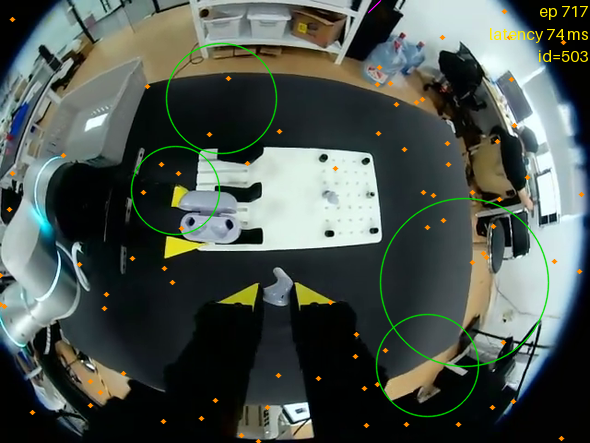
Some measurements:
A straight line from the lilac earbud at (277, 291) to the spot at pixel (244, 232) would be 159 mm long.
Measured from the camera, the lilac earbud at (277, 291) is 100 mm away.
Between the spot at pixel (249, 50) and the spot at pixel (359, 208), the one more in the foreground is the spot at pixel (359, 208).
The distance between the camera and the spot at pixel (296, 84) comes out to 328 mm.
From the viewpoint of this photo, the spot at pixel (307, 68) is 1219 mm away.
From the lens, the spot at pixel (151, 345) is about 232 mm away.
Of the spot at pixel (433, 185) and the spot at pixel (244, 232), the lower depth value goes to the spot at pixel (244, 232).
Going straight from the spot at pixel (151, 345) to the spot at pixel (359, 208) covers 444 mm.
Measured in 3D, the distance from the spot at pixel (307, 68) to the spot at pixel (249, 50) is 498 mm.
